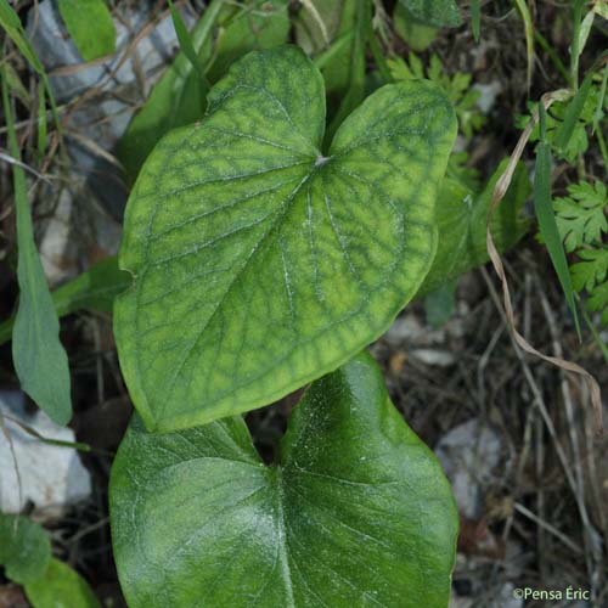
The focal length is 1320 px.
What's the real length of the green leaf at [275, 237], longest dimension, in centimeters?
Somewhere around 9.6 cm.

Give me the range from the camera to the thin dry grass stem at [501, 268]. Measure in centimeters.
32.2 cm or so.

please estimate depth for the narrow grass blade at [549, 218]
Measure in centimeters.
31.0 cm or so.

